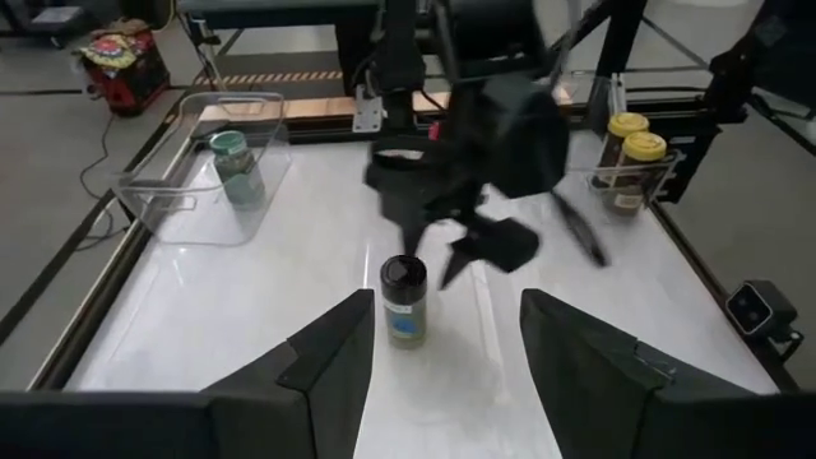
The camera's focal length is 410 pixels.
**Check whether the black-lidded jar seen at 404,302 lies right of the TCP.**
No.

**Tell me the along-axis distance from the gripper's tips to the black-lidded jar seen at 404,302. No need to be exact.**
Around 239mm.

